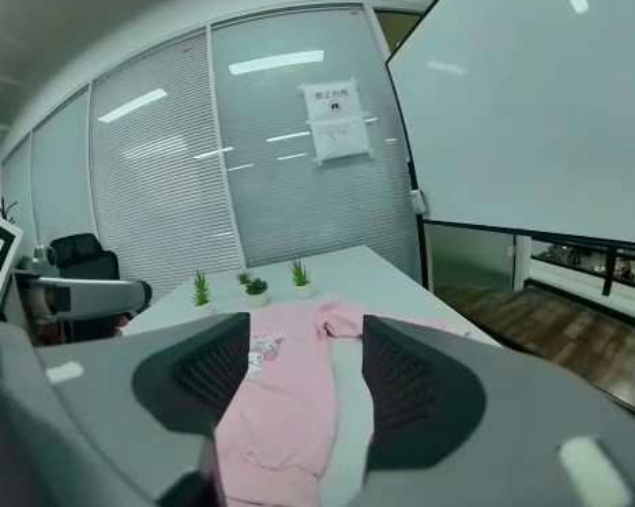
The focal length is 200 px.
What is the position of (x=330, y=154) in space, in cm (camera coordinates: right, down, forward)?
(7.6, -53.9, 104.5)

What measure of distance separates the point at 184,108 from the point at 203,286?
107.4cm

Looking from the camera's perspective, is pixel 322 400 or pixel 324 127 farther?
pixel 324 127

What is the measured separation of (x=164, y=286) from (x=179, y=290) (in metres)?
0.429

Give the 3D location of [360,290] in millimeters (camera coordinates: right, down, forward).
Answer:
(129, 115, 625)

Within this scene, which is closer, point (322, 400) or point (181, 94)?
point (322, 400)

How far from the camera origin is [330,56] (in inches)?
35.40

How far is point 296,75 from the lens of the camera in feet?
3.013

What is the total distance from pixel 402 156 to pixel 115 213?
6.293ft

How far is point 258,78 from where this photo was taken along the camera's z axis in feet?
2.964

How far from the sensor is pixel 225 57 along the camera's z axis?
2.763 feet

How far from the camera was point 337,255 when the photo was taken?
3.362 feet

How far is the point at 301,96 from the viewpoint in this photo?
955 mm

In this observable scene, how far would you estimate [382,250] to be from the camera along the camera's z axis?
121.8 cm

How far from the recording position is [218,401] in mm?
72

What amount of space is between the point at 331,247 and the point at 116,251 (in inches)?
58.20

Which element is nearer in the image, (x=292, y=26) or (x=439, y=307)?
(x=439, y=307)

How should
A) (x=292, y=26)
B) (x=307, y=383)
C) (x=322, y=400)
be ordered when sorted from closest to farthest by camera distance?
(x=322, y=400) → (x=307, y=383) → (x=292, y=26)

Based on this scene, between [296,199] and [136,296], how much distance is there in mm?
977

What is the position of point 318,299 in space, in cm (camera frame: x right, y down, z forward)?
(0.3, 13.9, 62.9)

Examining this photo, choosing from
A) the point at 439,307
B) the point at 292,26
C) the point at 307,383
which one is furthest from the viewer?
the point at 292,26

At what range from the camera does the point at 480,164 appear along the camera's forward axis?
57.8 centimetres

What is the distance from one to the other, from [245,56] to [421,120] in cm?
108.9
